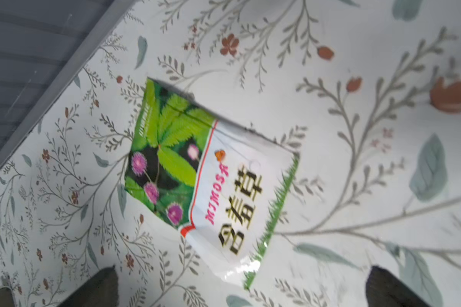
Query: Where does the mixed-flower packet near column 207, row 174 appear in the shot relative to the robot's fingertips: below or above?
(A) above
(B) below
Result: A
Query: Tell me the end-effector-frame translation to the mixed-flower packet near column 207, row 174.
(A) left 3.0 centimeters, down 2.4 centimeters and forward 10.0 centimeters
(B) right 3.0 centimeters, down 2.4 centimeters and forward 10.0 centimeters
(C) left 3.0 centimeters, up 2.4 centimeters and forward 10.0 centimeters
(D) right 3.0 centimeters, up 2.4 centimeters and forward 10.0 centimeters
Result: A
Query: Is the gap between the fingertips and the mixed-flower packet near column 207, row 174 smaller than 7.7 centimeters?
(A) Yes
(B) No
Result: B
